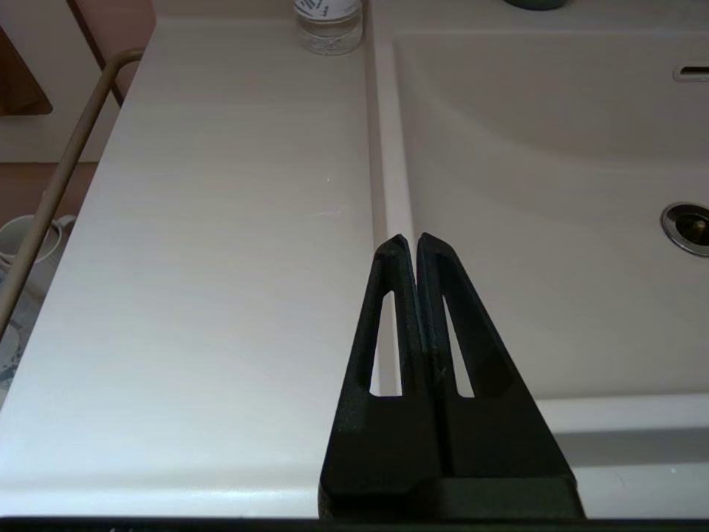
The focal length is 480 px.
Q1. Compare the sink basin at (598, 148) with pixel (221, 460): which one is closer to the camera?
A1. Pixel (221, 460).

Q2. Pixel (331, 281) vs pixel (606, 90): is the first one farther from the camera?
A2. No.

Q3. I need the actual distance from the sink basin at (598, 148) to pixel (583, 246), not the on-screen one.
A3. Approximately 4.7 in.

Q4. I need to know which of pixel (57, 315) and pixel (145, 24) is farther from the camera.
A4. Pixel (145, 24).

Q5. How far into the scene is pixel (124, 58), counting from the camera?
A5. Approximately 18.3 in.

Q6. Compute the norm of the vector from pixel (221, 460) to pixel (331, 281).
A6. Approximately 4.9 in.

Q7. Looking at this photo, what's the depth of pixel (583, 246)?
A7. Approximately 16.6 in.

Q8. Between pixel (124, 58) and pixel (57, 315), how far is it?
A8. Approximately 11.6 in.

